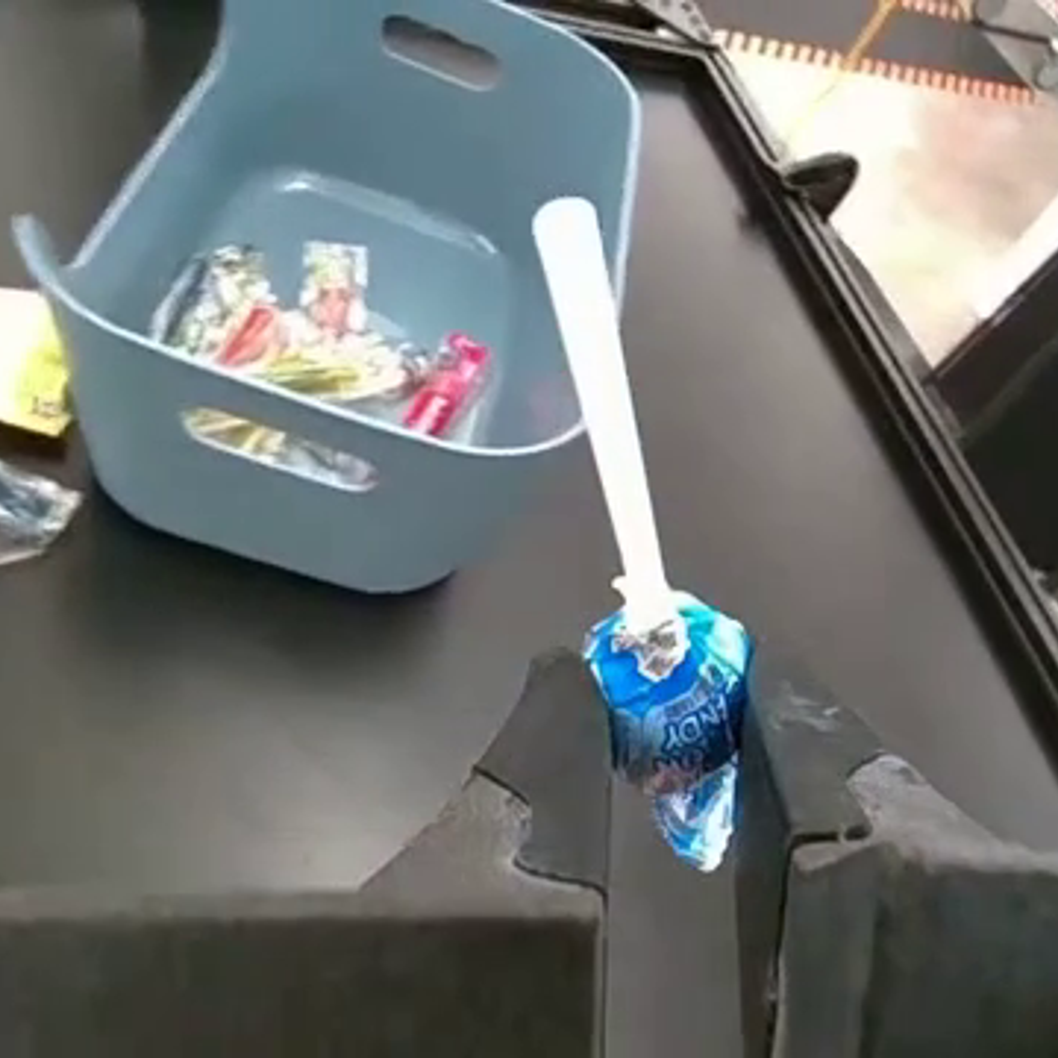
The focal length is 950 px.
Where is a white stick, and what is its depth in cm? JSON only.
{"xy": [571, 245], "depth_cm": 9.7}
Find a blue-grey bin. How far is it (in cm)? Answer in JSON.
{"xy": [327, 145], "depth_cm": 49.1}
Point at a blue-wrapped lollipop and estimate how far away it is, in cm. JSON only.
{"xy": [668, 650], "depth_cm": 10.1}
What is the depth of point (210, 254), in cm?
44.8
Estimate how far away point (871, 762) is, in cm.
7.6
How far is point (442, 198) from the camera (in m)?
0.51
